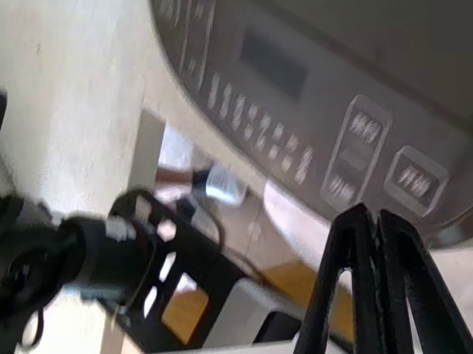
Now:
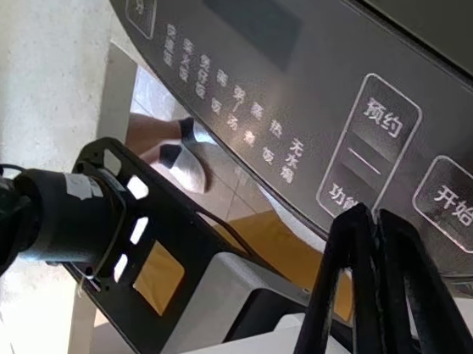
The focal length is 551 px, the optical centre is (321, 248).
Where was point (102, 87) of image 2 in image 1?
[134, 145]
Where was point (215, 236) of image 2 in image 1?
[236, 266]
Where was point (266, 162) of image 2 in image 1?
[285, 170]
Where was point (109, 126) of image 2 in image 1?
[139, 179]
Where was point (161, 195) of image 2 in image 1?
[187, 233]
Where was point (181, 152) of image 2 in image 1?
[193, 207]
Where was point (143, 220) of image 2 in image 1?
[172, 255]
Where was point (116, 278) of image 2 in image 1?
[146, 311]
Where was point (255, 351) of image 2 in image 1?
[274, 353]
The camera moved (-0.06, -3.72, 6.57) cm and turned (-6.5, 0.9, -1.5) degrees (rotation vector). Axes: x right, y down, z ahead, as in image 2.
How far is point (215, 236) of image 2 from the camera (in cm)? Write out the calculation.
Match in image 1: (236, 266)
Lens distortion: small
With the camera's turn undone = (236, 266) rotated by (6.5, -0.9, 1.5) degrees = (227, 201)
Disparity in y = 201 - 236 = -35 px
Pixels from centre = 201 - 248 = -47 px
Depth = (focal length * move down - pixels from centre * move ahead) / disparity = (551 * (-3.72) - (-47) * 6.57) / (-35) = (-2049.72 - (-308.79)) / (-35) = -1740.93 / (-35) = 49.7 cm
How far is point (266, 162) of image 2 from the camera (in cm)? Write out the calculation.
Match in image 1: (285, 170)
Lens distortion: small
With the camera's turn undone = (285, 170) rotated by (6.5, -0.9, 1.5) degrees = (278, 104)
Disparity in y = 104 - 162 = -58 px
Pixels from centre = 104 - 248 = -144 px
Depth = (focal length * move down - pixels from centre * move ahead) / disparity = (551 * (-3.72) - (-144) * 6.57) / (-58) = (-2049.72 - (-946.08)) / (-58) = -1103.64 / (-58) = 19.0 cm
